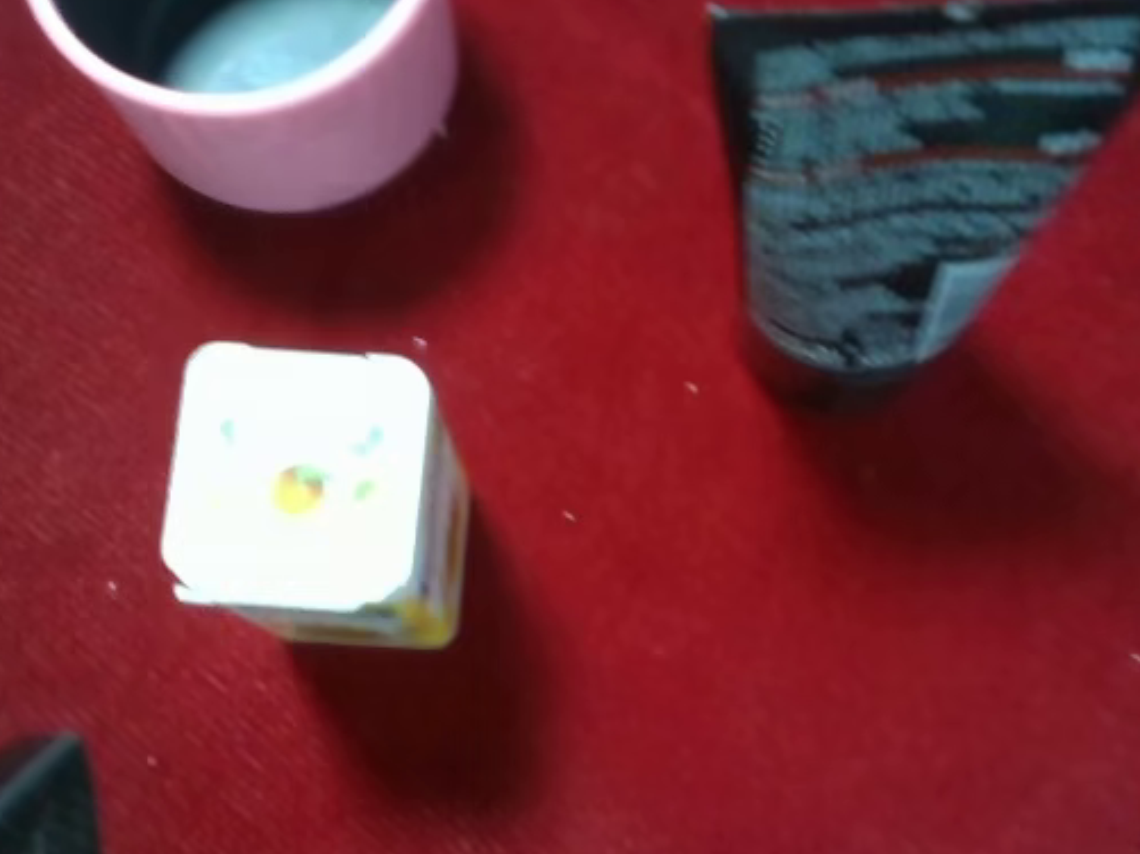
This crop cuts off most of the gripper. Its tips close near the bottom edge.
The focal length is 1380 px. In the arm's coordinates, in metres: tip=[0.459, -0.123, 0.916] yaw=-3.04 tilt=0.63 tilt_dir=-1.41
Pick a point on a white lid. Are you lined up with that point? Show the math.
White lid: at (294, 512)
Where the gripper would land if it went straight down: (608, 809)
Offset right in the picture ≈ -0.051 m
Offset up in the picture ≈ 0.048 m
Picture right, in the arm's axes = (cos(yaw), sin(yaw)) = (cos(-3.04), sin(-3.04)) = (-0.995, -0.101)
Picture up, in the arm's axes = (-sin(yaw), cos(yaw)) = (0.101, -0.995)
Move = offset right * picture right + offset up * picture up = -0.051 * (-0.995, -0.101) + 0.048 * (0.101, -0.995) = (0.056, -0.043) m
Goal = tip + move = (0.459, -0.123) + (0.056, -0.043) = (0.515, -0.166) m
Distance to move = sqrt(0.056^2 + (-0.043)^2) = 0.071 m
Lined up (within 0.02 m)? 0.071 >= 0.02, so no
